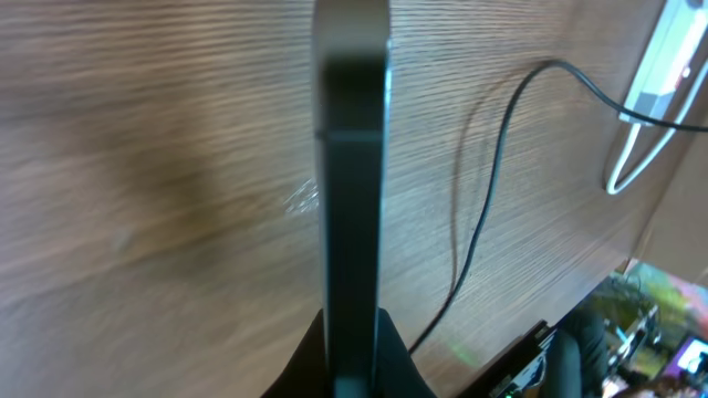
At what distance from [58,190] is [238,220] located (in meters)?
0.058

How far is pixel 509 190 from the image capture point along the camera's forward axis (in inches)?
11.06

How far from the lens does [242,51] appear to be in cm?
11.9

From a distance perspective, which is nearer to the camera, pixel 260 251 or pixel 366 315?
pixel 366 315

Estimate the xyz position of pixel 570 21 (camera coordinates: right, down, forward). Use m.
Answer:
(0.141, -0.117, 0.232)

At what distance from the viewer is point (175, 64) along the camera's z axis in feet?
0.357

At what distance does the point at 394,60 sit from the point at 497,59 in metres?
0.080

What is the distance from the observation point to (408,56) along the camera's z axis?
16.3cm

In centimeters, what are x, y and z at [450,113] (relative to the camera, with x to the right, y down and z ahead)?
(5.3, -4.8, 19.8)

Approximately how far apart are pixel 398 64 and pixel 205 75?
8.5cm

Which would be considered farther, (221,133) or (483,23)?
(483,23)

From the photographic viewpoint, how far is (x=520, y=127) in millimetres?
251

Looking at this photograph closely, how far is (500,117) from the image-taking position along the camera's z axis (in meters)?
0.230

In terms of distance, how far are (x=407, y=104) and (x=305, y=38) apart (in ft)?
0.210

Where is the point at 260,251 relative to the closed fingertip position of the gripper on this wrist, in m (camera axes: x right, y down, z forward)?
(-0.041, -0.011, 0.064)

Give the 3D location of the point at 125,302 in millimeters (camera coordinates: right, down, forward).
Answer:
(-85, 38, 131)

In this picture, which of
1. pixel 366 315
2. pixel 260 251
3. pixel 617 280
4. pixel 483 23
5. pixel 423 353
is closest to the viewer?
pixel 366 315

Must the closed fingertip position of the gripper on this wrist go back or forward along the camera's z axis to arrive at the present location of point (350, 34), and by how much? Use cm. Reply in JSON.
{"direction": "back", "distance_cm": 5.3}

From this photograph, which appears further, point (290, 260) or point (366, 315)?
point (290, 260)

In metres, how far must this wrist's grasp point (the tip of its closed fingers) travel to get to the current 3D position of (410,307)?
0.181

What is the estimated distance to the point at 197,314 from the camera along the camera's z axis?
0.501 feet

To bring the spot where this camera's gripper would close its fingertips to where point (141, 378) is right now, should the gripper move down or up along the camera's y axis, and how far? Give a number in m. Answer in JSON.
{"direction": "down", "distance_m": 0.041}

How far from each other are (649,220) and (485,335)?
56.8 centimetres

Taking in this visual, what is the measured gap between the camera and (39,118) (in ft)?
0.312

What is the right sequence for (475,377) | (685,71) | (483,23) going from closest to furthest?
(483,23)
(685,71)
(475,377)

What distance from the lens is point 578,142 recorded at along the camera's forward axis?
32.4 cm

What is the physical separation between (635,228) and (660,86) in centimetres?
45.3
